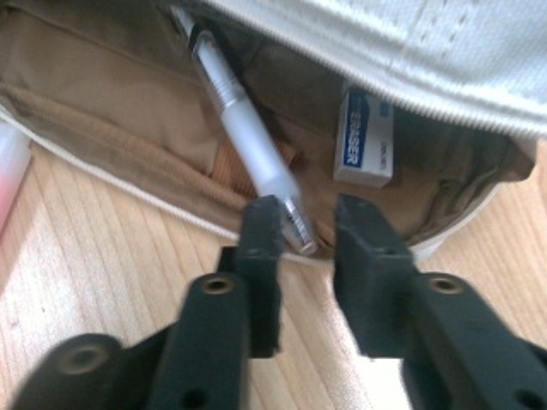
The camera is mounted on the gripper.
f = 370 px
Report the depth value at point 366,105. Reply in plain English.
12.9 centimeters from the camera.
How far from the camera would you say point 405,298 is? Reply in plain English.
The camera is 7.3 centimeters from point 405,298.
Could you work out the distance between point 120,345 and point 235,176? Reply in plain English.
Roughly 7.9 centimeters.
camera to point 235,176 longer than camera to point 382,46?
yes
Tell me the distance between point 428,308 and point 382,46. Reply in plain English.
Close to 5.1 centimeters.
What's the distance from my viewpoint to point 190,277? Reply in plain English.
Estimated at 13.0 centimeters.
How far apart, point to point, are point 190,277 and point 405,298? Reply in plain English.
I'd say 8.0 centimeters.
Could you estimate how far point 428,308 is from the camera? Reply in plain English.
6.3 centimeters or so.
